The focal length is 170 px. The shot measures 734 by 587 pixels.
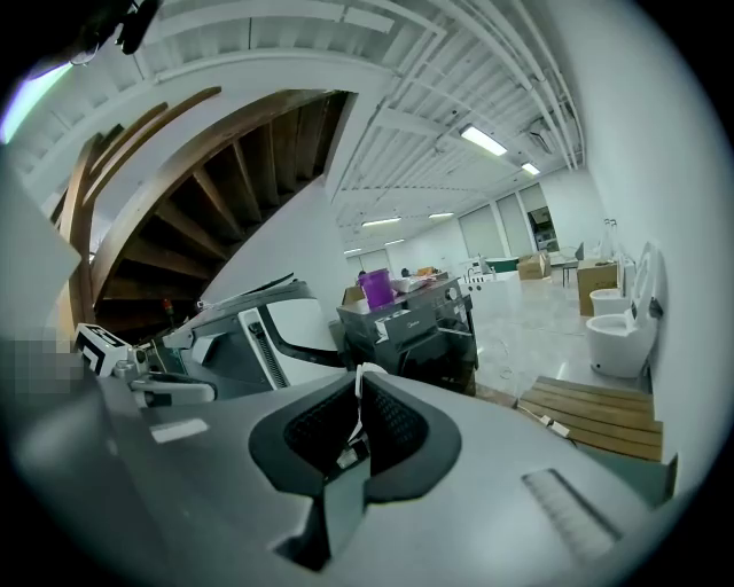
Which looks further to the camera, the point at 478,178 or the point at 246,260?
the point at 478,178

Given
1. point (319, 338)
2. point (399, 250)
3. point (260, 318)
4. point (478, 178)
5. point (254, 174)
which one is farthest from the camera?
point (399, 250)

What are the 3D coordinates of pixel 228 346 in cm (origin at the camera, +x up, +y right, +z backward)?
(-21.1, -49.7, -52.1)

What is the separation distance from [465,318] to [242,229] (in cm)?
215.9

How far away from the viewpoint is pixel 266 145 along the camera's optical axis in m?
0.894

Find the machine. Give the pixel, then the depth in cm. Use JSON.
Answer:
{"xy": [423, 334], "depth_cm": 60.4}

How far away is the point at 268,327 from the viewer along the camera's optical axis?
0.621m

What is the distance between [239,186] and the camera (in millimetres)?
1017

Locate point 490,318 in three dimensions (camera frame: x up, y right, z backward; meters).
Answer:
(-0.517, 2.237, -2.682)

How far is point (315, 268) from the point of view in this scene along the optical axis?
2.001 metres

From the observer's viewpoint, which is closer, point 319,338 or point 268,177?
point 319,338

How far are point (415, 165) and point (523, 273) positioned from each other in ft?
12.220

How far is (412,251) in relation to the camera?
555.7 cm

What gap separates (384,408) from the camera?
0.246 ft

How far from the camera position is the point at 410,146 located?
1.979 m

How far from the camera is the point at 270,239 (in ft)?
5.810

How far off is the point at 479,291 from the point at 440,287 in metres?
2.846

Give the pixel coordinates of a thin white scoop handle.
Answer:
(358, 383)

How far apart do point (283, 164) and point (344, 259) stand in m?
1.266
